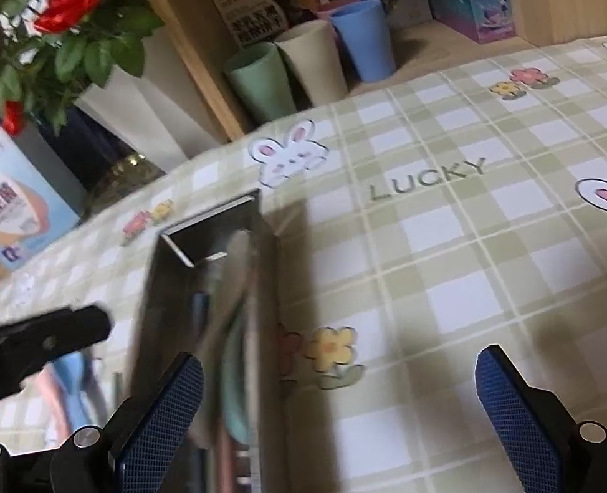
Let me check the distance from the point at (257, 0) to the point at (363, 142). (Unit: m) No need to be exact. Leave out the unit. 0.34
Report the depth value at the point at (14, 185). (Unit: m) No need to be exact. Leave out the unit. 0.53
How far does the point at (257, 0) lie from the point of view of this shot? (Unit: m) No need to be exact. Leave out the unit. 0.50
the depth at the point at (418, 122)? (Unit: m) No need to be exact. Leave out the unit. 0.33
